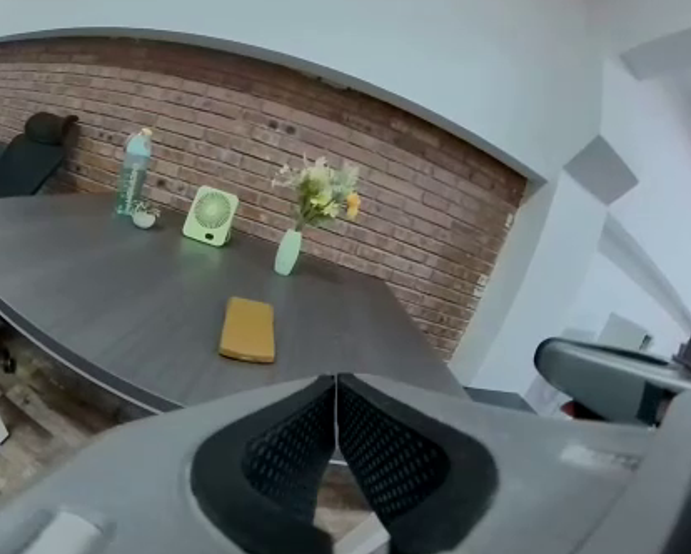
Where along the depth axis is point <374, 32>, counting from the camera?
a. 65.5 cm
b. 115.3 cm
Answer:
a
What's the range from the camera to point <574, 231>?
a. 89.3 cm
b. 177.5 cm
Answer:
a
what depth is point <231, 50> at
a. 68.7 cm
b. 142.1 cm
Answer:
a
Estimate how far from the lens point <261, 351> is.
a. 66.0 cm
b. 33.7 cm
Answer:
b
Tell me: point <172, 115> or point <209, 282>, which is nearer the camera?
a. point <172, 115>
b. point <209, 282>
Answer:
b
